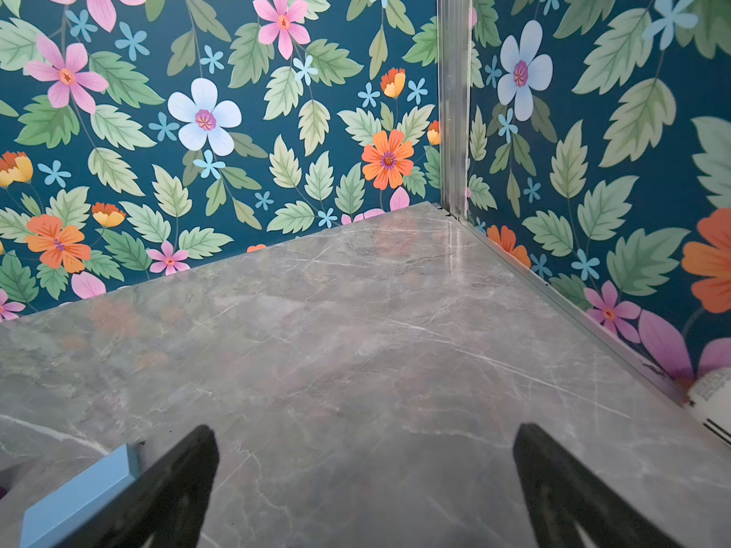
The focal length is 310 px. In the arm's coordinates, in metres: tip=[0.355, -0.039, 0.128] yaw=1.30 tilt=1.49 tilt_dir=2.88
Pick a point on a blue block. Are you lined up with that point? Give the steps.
Blue block: at (61, 512)
Going straight down, the gripper lands: below the image
Error right in the image: about -0.215 m
Error up in the image: about 0.040 m
Image right, in the arm's axes = (cos(yaw), sin(yaw)) = (cos(1.30), sin(1.30)) = (0.267, 0.964)
Image up, in the arm's axes = (-sin(yaw), cos(yaw)) = (-0.964, 0.267)
Move = error right * image right + error up * image up = -0.215 * (0.267, 0.964) + 0.040 * (-0.964, 0.267) = (-0.096, -0.197) m
Target = tip + move = (0.355, -0.039) + (-0.096, -0.197) = (0.259, -0.236) m
Length of the move = sqrt((-0.096)^2 + (-0.197)^2) = 0.219 m
Lined up (within 0.02 m)? 0.219 >= 0.02, so no
